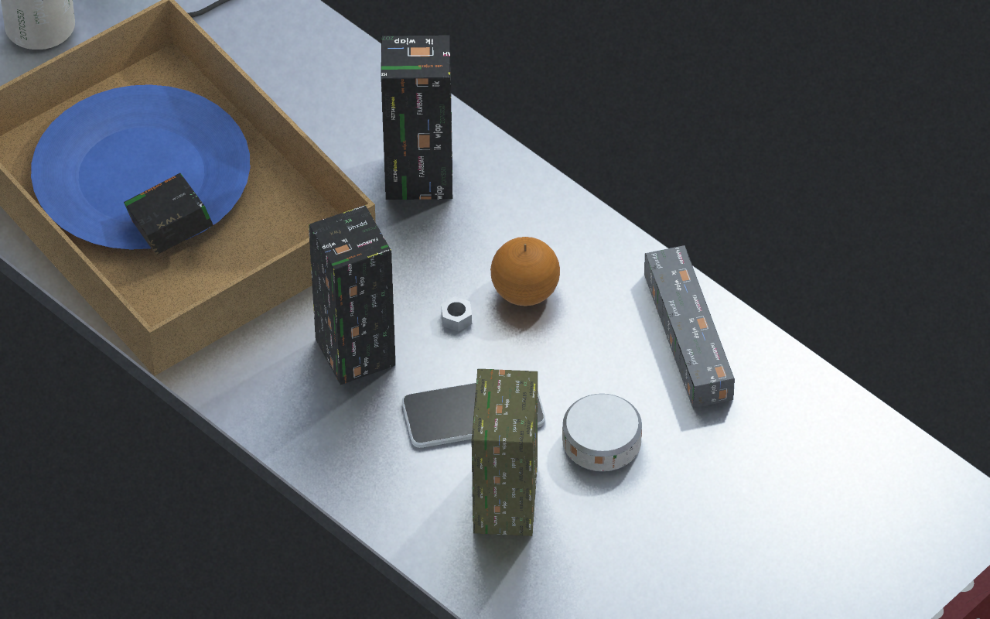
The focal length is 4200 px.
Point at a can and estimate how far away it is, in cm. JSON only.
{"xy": [602, 432], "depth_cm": 448.2}
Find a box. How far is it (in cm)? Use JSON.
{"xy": [417, 117], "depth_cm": 463.0}
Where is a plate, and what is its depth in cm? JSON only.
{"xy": [135, 159], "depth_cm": 476.9}
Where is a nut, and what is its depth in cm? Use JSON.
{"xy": [453, 307], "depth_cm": 462.7}
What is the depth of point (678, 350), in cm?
455.8
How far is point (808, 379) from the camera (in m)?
4.570
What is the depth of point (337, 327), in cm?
449.2
